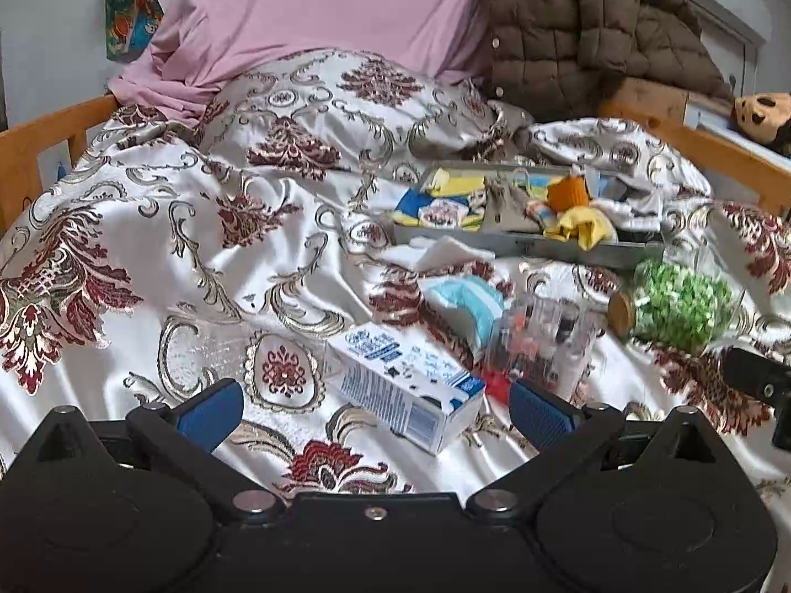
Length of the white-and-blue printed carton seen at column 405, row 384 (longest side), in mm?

About 121 mm

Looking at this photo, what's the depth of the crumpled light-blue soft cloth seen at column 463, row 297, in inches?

About 14.7 in

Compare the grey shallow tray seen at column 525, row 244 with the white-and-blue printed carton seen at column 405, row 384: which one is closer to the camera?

The white-and-blue printed carton

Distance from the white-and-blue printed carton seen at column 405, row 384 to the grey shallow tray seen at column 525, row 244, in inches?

About 11.4 in

